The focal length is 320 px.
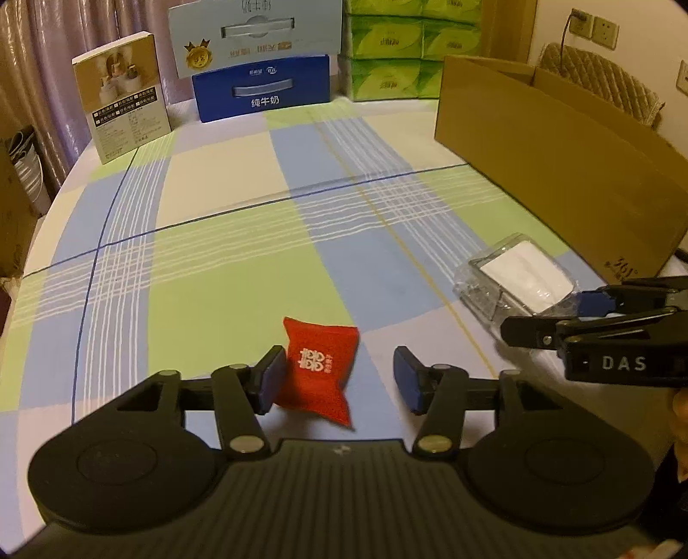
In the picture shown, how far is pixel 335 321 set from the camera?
215mm

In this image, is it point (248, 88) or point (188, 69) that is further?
point (248, 88)

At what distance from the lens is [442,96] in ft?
1.17

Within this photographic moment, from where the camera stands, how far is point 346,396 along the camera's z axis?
0.584 ft

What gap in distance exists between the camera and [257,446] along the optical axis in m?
0.06

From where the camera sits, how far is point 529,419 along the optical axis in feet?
0.20

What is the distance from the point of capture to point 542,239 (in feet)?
0.91

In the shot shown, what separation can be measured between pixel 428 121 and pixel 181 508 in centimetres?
53.4

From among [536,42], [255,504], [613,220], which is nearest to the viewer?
[255,504]

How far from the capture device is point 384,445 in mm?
61

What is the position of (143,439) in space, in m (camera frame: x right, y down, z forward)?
(-0.044, 0.036, 0.054)

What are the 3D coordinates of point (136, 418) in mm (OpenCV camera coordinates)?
(-49, 35, 60)

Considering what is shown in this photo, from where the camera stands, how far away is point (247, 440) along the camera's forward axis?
0.06 m

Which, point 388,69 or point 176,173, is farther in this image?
point 388,69

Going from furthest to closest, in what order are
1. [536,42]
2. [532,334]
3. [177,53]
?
[536,42], [177,53], [532,334]

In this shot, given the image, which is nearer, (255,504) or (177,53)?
(255,504)

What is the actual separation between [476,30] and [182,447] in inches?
27.02

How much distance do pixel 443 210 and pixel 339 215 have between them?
0.10 m

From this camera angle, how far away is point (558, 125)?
22.4 centimetres

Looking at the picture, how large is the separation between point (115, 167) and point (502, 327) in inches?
20.32

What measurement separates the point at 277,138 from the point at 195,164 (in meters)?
0.12

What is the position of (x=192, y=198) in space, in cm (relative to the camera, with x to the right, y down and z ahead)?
(-16.1, -8.3, 31.4)

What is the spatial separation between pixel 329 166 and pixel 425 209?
0.12m
